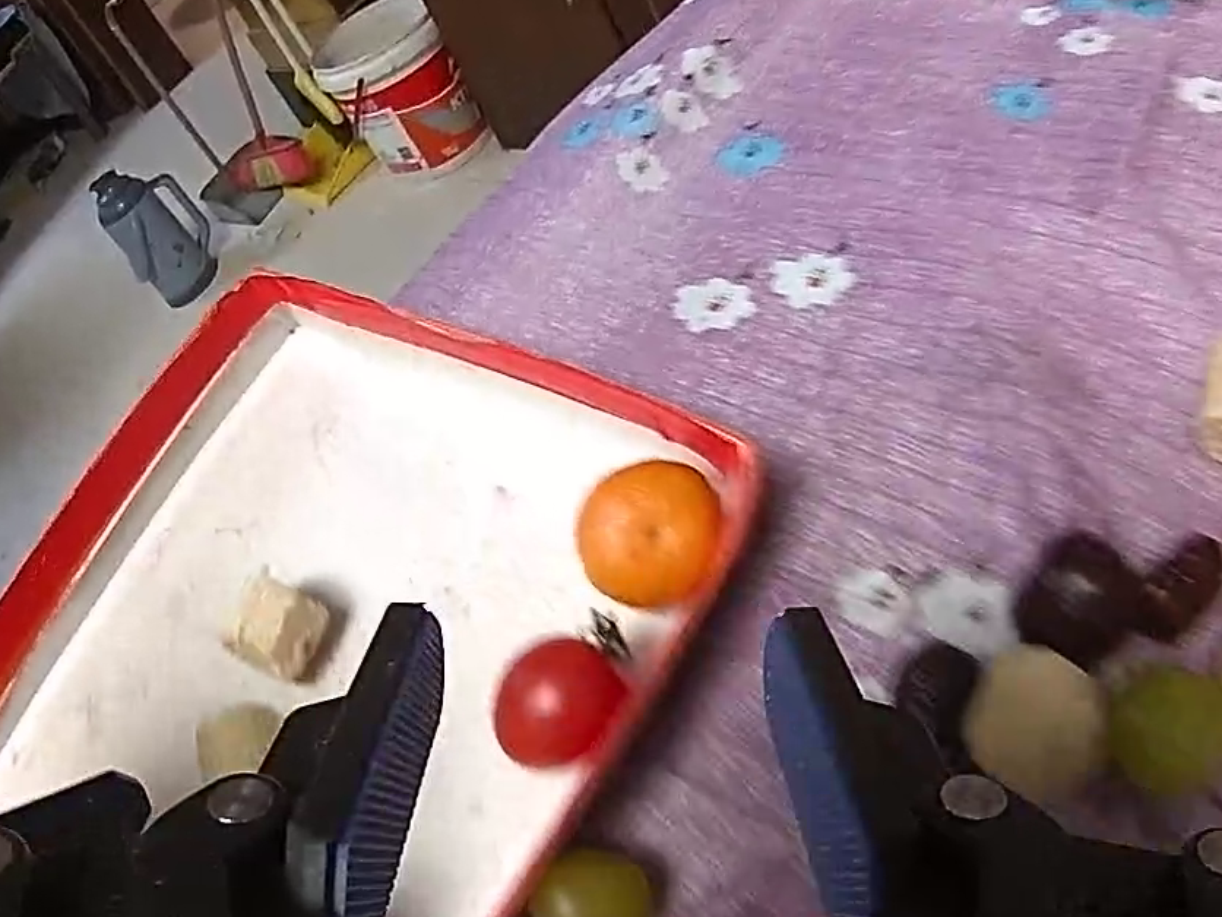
Prompt: Getting the large orange seen at (649,522) to the tray seen at (325,436) means moving it which way on screen, right or left?
Response: Left

Prompt: From the tray seen at (325,436) to the cherry tomato seen at (560,693): what is the 3D move in camera-relative left/right, up/down and forward/back?
Response: Right by 8.2 centimeters, down by 5.0 centimeters, back by 10.4 centimeters

Prompt: Is the large orange seen at (649,522) too wide to fit between gripper fingers opened all the way to 1 centimeter? Write 1 for yes and 0 for no.
Response: 1

